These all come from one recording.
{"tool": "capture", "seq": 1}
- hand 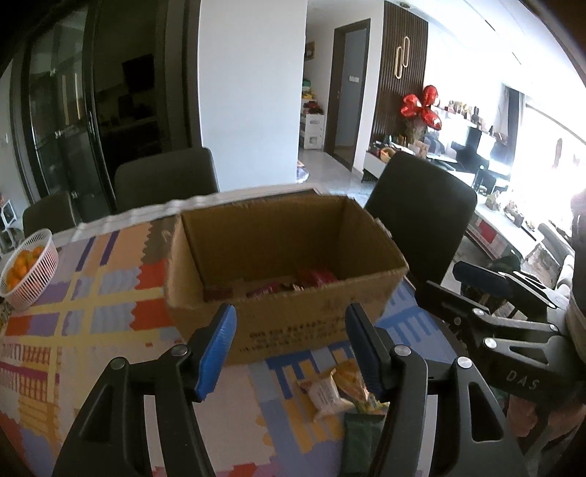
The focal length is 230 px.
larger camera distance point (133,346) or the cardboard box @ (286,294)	Point (133,346).
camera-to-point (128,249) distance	41.8 centimetres.
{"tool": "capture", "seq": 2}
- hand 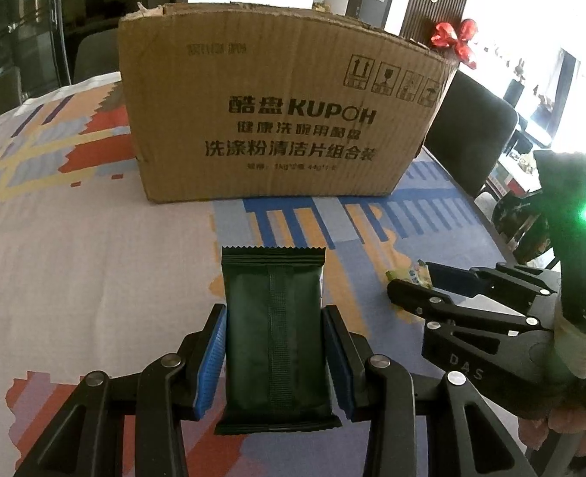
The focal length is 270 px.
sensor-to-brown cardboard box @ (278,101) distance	15.1 centimetres.
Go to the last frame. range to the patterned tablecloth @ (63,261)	14.8 centimetres.
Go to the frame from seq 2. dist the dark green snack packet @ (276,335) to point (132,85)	15.7 centimetres.
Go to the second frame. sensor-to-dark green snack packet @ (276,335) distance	10.9 centimetres.
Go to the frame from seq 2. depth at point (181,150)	16.3 centimetres.
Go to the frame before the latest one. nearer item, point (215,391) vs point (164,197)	Point (215,391).
